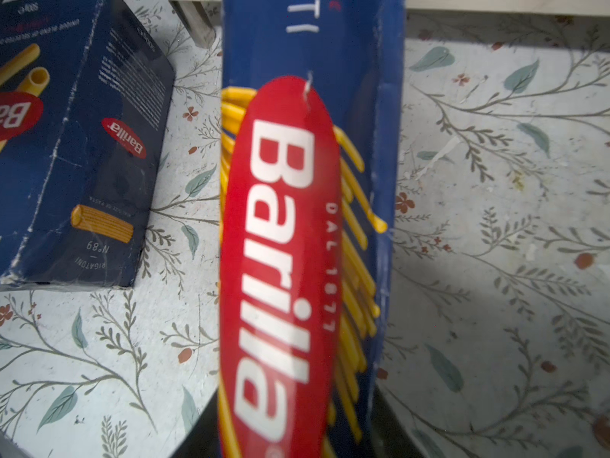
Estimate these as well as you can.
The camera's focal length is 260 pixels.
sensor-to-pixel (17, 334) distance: 19.5 cm
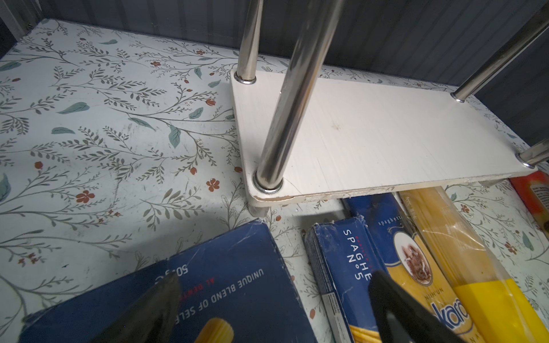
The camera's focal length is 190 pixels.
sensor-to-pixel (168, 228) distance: 20.3 cm
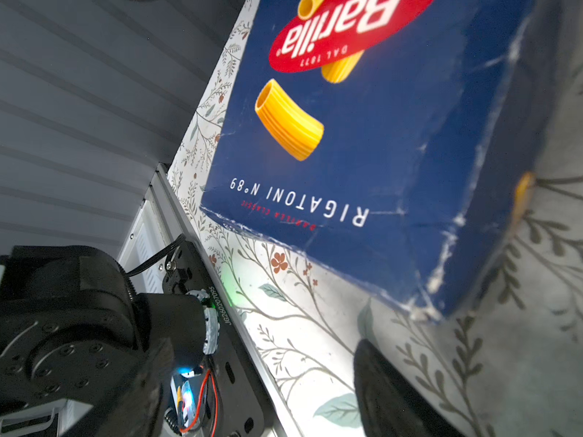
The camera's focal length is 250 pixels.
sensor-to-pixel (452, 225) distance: 6.8 cm
